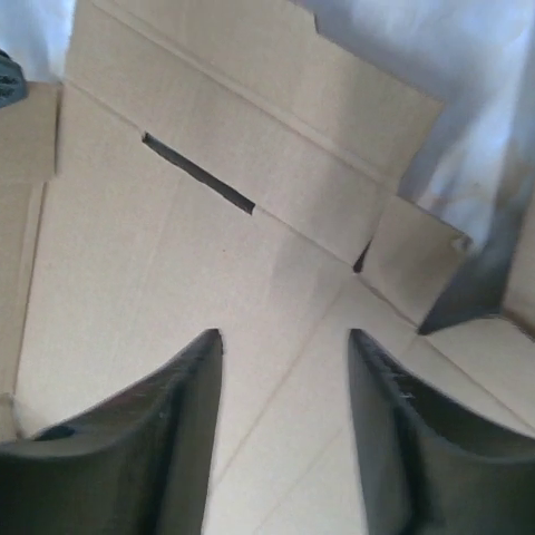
[request] Is the strip of image to the left of the plain brown corrugated paper box @ (151, 266) narrower than the strip to its right?
[reply] yes
[request] Hit the plain brown corrugated paper box @ (151, 266) from its left side, as seen in the image: would it move toward the picture's middle?
[reply] yes
